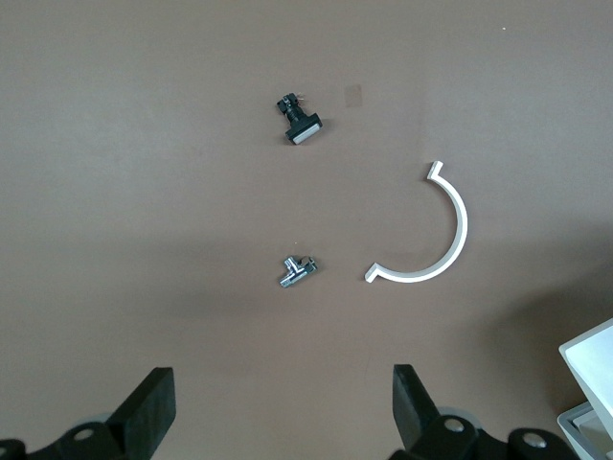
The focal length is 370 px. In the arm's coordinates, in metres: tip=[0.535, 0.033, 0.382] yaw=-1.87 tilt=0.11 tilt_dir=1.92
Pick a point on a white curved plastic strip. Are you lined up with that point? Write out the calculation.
White curved plastic strip: pixel (442, 265)
Where the gripper would land: (326, 235)
Offset right in the image ≈ 0.165 m
Offset up in the image ≈ -0.042 m
Image right, in the arm's axes = (cos(yaw), sin(yaw)) = (cos(-1.87), sin(-1.87)) = (-0.295, -0.956)
Image up, in the arm's axes = (-sin(yaw), cos(yaw)) = (0.956, -0.295)
Move = offset right × image right + offset up × image up = 0.165 × (-0.295, -0.956) + (-0.042) × (0.956, -0.295) = (-0.089, -0.145) m
Target = tip + move = (0.535, 0.033) + (-0.089, -0.145) = (0.446, -0.112) m
Distance to move = √((-0.089)² + (-0.145)²) = 0.170 m
Lined up (within 0.02 m)? 0.170 ≥ 0.02, so no
